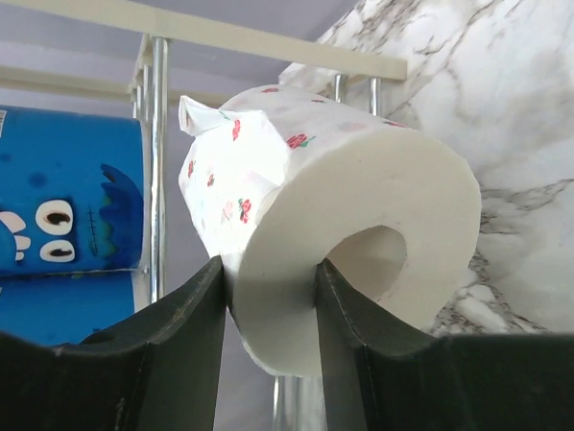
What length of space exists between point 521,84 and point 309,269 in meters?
0.182

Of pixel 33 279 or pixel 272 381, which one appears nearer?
pixel 33 279

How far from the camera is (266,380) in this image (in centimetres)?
52.3

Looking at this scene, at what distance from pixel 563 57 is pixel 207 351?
229 mm

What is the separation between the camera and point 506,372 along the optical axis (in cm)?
3.1

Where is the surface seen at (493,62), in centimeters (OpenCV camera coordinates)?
(13.0, -9.6, 23.4)

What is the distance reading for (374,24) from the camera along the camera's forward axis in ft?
1.112

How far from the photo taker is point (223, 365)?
503 millimetres

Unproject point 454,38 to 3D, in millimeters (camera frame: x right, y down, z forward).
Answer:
(117, -123, 261)

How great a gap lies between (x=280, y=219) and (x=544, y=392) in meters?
0.092

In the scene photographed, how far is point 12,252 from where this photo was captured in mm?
213

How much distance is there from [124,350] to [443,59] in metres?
0.286

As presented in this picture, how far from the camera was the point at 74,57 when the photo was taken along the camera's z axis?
456mm

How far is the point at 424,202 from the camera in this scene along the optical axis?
0.444 ft

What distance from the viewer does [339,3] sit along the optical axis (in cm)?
36.5

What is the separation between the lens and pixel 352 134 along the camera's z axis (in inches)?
4.60

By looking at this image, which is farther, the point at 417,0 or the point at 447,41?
the point at 417,0

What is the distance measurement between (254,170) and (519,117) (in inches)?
6.94

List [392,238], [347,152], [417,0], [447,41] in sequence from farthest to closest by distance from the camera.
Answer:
[417,0] → [447,41] → [392,238] → [347,152]

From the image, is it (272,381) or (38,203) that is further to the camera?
(272,381)

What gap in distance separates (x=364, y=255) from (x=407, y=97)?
0.636 feet

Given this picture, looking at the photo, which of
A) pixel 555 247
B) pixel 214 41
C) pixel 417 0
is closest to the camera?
pixel 555 247

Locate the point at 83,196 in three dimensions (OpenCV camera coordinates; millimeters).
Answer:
(-120, -11, 221)
